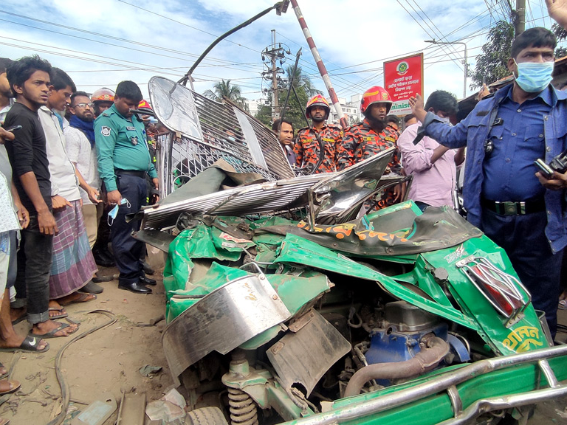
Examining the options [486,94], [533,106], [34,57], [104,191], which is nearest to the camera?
[533,106]

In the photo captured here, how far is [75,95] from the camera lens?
507cm

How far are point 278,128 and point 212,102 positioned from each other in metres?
2.88

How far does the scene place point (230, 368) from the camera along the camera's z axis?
1.49 m

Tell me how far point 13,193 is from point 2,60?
1654 mm

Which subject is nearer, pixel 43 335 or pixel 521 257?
pixel 521 257

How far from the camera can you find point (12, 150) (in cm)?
278

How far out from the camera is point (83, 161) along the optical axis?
4286mm

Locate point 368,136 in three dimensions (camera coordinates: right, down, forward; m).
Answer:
(0.93, -0.82, 4.00)

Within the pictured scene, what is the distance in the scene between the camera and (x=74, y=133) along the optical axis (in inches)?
162

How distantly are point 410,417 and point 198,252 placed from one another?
125cm

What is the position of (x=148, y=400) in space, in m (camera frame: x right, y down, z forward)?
(-0.83, 1.15, 2.32)

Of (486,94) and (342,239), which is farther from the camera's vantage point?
(486,94)

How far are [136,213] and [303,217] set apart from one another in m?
1.20

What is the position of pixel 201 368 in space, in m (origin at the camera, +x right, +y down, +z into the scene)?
(-0.38, 0.73, 1.75)

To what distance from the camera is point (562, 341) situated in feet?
10.0

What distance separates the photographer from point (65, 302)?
3530 millimetres

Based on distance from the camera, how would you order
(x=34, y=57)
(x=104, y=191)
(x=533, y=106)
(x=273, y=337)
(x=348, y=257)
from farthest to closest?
(x=104, y=191) > (x=34, y=57) > (x=533, y=106) > (x=348, y=257) > (x=273, y=337)

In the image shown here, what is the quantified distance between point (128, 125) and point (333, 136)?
2.34m

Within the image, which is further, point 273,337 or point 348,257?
point 348,257

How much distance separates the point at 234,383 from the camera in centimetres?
144

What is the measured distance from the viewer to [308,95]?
26.7 meters

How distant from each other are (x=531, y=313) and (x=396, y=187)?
223cm
